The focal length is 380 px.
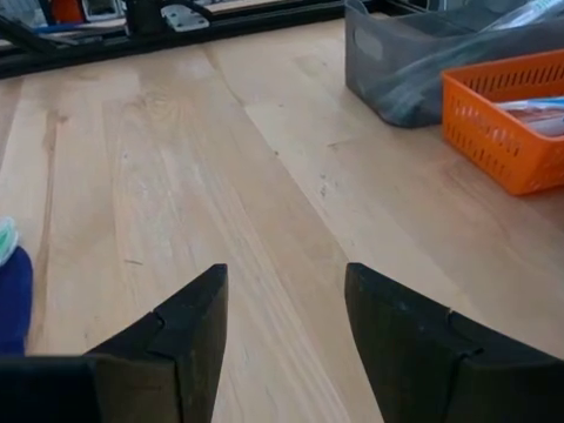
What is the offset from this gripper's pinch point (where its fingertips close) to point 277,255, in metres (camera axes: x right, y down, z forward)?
(-0.004, 0.009, 0.137)

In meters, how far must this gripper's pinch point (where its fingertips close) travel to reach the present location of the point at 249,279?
0.127

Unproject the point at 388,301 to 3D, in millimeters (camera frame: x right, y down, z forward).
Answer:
(22, 19, 81)

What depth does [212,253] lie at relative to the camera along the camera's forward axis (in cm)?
24.8

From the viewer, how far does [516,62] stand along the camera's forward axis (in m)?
0.332

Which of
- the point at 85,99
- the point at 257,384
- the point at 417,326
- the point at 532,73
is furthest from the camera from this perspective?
the point at 85,99

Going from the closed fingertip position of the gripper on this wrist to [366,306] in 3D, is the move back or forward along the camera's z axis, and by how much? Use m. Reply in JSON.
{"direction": "back", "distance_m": 0.018}

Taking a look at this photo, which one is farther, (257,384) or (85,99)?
(85,99)

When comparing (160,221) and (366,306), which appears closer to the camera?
(366,306)

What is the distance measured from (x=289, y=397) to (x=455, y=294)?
0.113 meters

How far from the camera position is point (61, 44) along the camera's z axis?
1.562 ft

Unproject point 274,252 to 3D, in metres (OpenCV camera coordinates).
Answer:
(-0.006, 0.026, 0.249)

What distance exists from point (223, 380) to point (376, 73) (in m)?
0.296

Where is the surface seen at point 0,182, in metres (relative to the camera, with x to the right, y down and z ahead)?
(-0.240, -0.025, 0.302)

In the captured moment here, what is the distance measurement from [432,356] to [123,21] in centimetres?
62.4

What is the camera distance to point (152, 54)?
50.9cm

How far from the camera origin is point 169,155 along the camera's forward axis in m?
0.331

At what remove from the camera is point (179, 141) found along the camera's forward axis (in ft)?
1.143

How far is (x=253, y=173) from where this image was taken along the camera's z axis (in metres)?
0.311

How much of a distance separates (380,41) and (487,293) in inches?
9.02

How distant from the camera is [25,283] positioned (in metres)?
0.224

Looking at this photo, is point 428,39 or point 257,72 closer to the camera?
point 428,39

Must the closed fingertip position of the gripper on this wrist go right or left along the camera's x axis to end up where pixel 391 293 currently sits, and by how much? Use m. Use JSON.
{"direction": "right", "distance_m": 0.023}

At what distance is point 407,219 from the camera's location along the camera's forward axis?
0.894 ft

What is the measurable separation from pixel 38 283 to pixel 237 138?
20.3 cm

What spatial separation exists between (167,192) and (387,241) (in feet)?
0.548

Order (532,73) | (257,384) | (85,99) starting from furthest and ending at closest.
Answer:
(85,99), (532,73), (257,384)
